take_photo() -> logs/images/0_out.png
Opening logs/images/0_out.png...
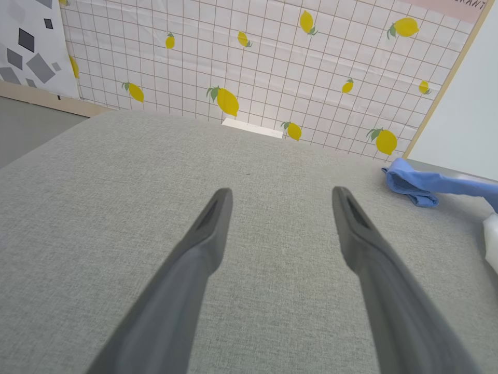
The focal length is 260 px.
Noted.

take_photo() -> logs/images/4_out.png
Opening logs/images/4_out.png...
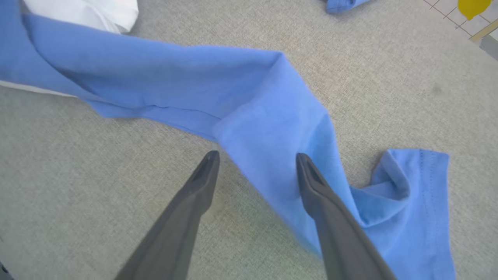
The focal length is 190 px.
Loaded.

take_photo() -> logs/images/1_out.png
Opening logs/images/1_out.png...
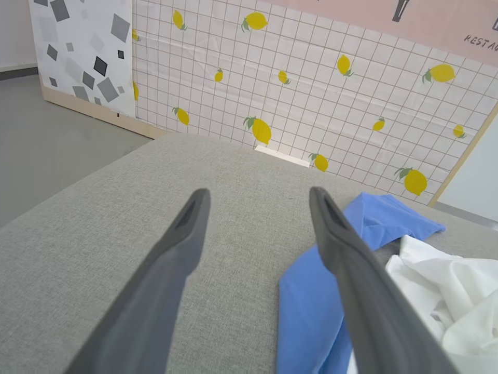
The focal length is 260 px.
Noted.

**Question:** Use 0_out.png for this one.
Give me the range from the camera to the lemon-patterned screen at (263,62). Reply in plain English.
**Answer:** 78.6 cm, roughly.

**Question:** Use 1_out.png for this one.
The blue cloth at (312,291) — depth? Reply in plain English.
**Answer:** I'd estimate 20.8 cm.

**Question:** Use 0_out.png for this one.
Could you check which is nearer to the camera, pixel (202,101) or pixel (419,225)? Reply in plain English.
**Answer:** The nearer one is pixel (419,225).

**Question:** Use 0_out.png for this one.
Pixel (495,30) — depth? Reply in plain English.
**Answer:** Pixel (495,30) sits about 73.0 cm away.

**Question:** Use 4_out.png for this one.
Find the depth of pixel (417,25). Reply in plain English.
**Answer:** 19.6 cm.

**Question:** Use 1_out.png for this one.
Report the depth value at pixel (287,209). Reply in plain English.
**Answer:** Around 33.1 cm.

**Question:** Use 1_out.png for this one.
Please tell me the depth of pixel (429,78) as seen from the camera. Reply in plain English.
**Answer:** Looks like 72.7 cm.

